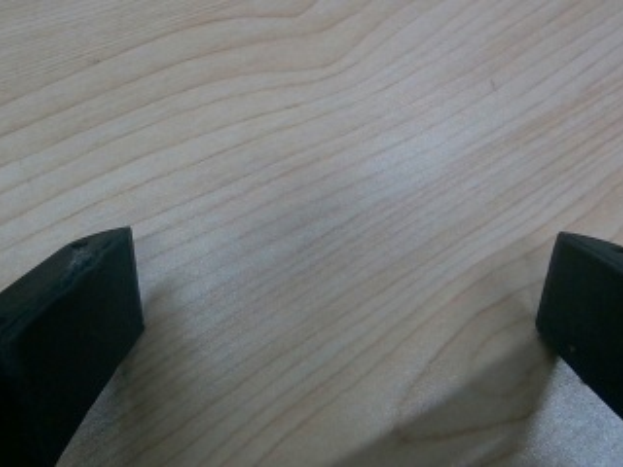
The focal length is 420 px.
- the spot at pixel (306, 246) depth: 10.5 centimeters
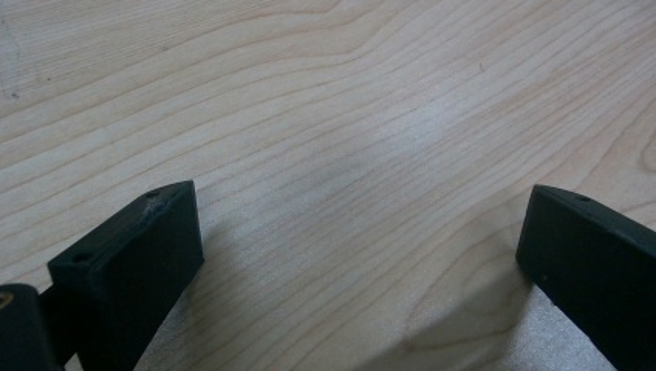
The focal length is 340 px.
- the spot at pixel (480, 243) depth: 9.9 centimeters
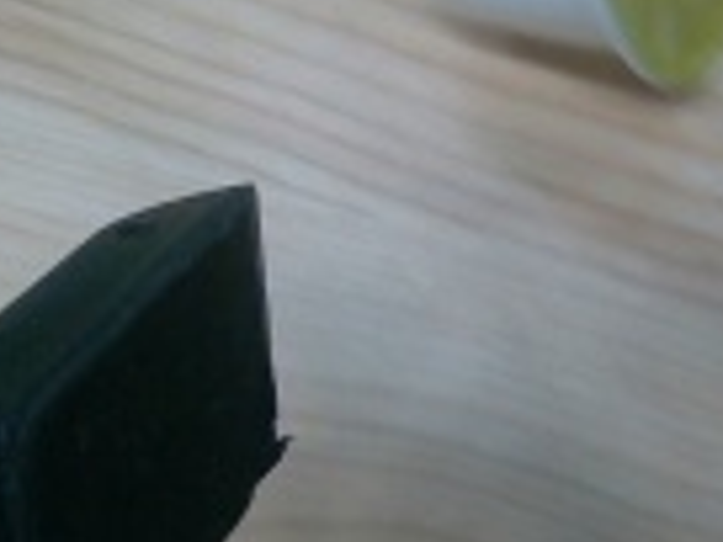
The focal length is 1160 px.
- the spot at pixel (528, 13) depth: 12.3 centimeters
